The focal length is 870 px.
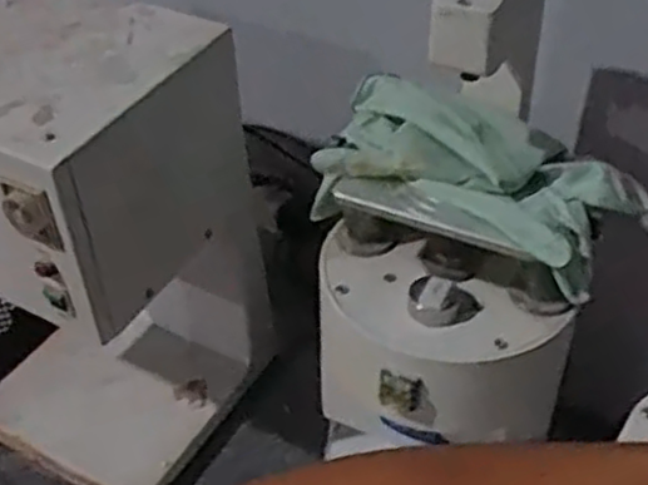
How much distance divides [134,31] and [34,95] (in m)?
0.12

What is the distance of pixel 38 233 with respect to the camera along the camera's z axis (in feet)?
2.10

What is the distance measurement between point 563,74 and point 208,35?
302 mm

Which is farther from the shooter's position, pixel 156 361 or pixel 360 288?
pixel 156 361

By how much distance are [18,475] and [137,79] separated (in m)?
0.42

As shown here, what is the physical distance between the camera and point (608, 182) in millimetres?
617

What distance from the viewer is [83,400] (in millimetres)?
942

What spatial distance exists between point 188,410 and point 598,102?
0.52 metres

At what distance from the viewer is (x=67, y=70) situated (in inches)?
26.19

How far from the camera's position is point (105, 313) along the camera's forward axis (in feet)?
2.34

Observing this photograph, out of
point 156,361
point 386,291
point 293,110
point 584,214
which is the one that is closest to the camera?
point 584,214

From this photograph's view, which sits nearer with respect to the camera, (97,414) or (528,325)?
(528,325)

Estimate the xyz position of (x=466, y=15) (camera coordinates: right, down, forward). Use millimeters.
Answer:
(88, -140, 542)

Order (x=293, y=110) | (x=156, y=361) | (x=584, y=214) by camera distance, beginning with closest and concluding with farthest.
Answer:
(x=584, y=214) < (x=293, y=110) < (x=156, y=361)

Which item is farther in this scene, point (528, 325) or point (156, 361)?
point (156, 361)

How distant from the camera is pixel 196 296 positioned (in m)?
1.07

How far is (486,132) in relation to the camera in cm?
64.3

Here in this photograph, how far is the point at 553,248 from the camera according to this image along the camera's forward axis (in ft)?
1.90

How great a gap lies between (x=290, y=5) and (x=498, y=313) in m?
0.33

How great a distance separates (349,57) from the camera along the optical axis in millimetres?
859

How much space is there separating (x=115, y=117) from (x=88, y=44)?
10.3 centimetres

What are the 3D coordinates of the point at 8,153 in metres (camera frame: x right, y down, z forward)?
(-0.223, -0.063, 0.610)

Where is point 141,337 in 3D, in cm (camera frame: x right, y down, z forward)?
(-21.1, 11.0, 99.9)
